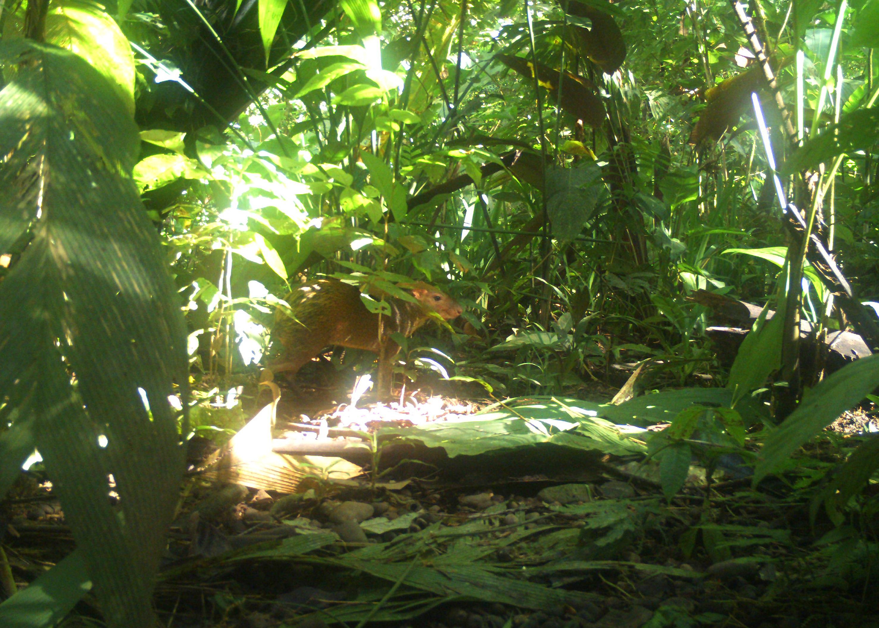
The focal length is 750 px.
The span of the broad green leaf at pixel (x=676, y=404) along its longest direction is 1 ft.
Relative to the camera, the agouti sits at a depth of 6 ft.
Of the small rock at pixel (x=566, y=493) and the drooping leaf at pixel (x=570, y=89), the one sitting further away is the drooping leaf.
